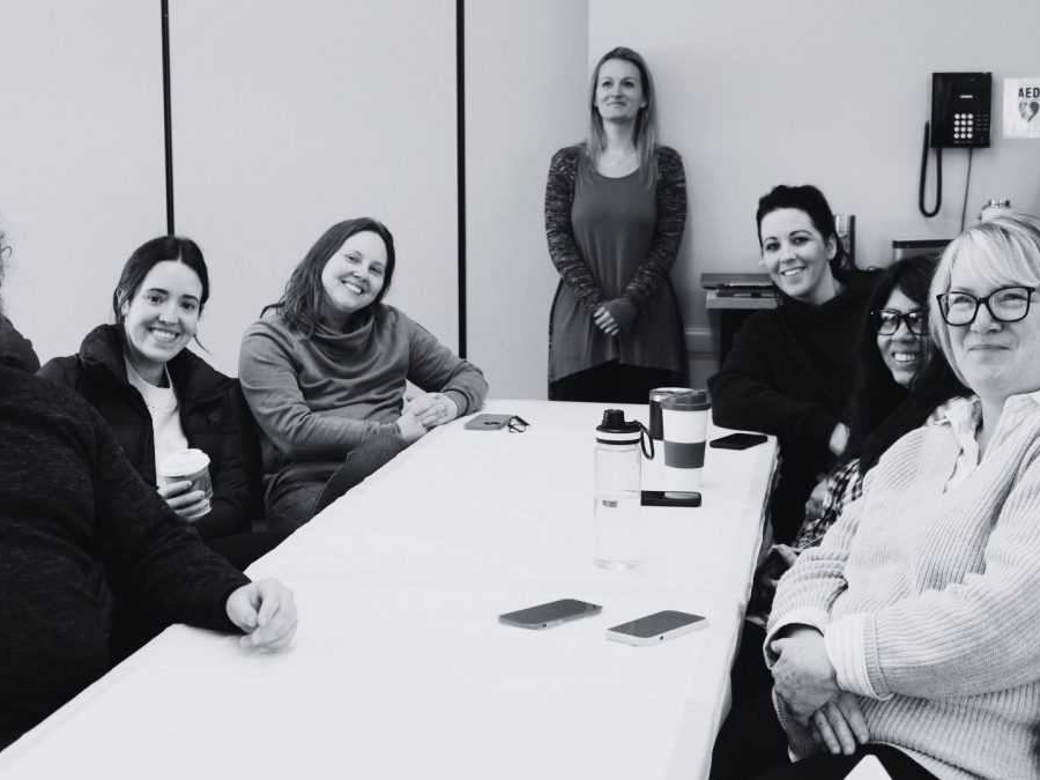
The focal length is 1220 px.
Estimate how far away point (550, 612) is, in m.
1.494
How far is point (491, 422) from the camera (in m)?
2.996
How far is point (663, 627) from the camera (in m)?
1.440
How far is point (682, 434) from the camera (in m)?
2.168
